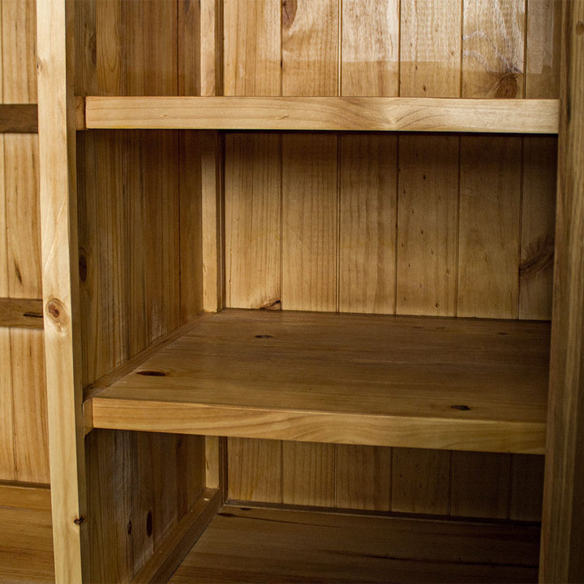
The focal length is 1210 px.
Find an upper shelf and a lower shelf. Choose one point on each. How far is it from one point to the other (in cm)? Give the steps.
Upper shelf: at (325, 113), depth ≈ 128.4 cm
Lower shelf: at (341, 381), depth ≈ 141.3 cm
Gap across the image ≈ 29.5 cm
Depth gap = 141.3 - 128.4 = 12.9 cm
Straight-line distance = √(gap across the image² + depth gap²) = √(29.5² + 12.9²) = 32.2 cm
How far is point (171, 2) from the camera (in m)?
1.59
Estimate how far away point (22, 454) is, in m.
1.96
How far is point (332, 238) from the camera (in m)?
1.77
